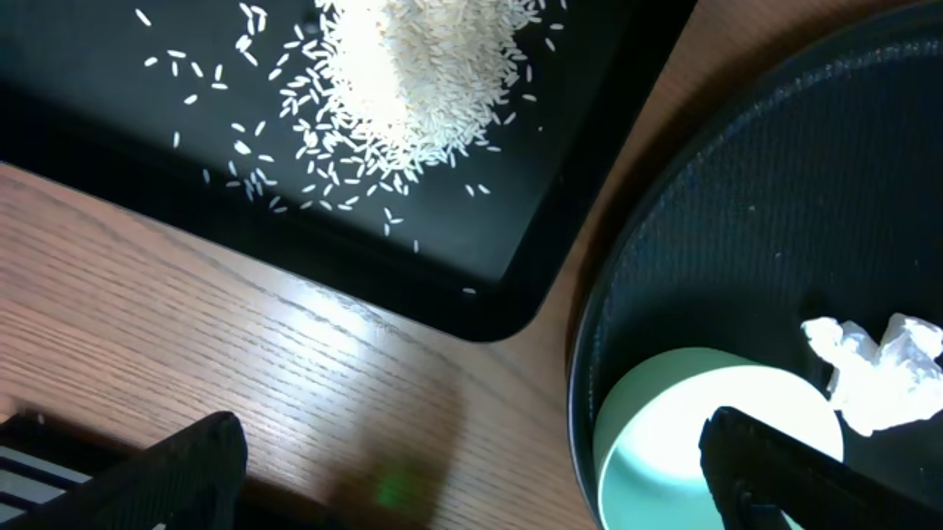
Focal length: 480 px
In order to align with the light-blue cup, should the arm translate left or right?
Relative to my fingers, the light-blue cup is on my right.
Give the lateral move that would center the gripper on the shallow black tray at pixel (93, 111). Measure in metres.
Measured left/right from the fingertips, the shallow black tray at pixel (93, 111) sits 0.165 m to the left.
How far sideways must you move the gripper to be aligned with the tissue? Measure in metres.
In the left-right direction, the tissue is displaced from the claw by 0.219 m to the right.
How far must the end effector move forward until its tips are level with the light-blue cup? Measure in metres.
The remaining forward travel before the fingers are even with the light-blue cup is 0.102 m.
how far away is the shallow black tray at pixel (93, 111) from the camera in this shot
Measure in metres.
The shallow black tray at pixel (93, 111) appears at a camera distance of 0.205 m.
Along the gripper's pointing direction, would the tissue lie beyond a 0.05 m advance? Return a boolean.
true
